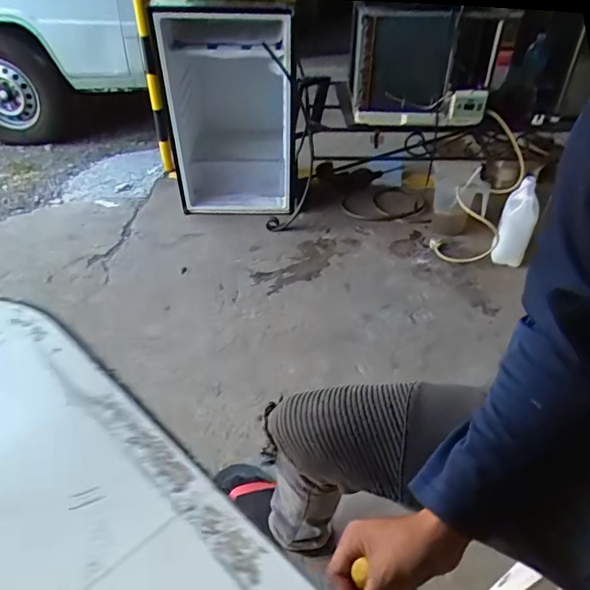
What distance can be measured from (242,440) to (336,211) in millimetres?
1179

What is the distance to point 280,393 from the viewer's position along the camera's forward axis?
1.303 m

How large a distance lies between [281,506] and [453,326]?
36.68 inches

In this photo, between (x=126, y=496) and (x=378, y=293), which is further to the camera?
(x=378, y=293)

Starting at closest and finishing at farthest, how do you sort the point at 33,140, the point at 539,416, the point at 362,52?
1. the point at 539,416
2. the point at 362,52
3. the point at 33,140

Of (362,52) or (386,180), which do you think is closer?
(362,52)

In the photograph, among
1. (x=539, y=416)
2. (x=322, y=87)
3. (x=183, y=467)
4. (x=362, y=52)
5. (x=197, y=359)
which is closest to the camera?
(x=183, y=467)

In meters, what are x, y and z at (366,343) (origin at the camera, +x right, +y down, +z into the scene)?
(0.218, 0.148, 1.425)

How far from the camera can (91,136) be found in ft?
8.251

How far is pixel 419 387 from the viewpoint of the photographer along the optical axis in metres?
0.571

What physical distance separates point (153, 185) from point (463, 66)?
4.553 ft

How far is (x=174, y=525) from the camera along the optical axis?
210 mm

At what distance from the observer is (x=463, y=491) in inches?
17.94

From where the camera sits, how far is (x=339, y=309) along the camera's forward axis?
150.5 centimetres

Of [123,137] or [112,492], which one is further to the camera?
[123,137]

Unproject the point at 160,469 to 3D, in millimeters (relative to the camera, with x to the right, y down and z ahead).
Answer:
(-67, 87, 232)

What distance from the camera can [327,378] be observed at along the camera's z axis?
4.418 ft

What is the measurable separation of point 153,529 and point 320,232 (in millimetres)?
1693

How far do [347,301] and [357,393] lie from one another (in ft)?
3.169

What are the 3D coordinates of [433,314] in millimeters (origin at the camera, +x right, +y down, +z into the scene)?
(468, 66, 1566)

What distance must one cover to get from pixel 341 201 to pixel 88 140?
144.1cm

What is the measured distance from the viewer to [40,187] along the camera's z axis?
2.212 meters

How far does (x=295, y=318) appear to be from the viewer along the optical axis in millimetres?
1477
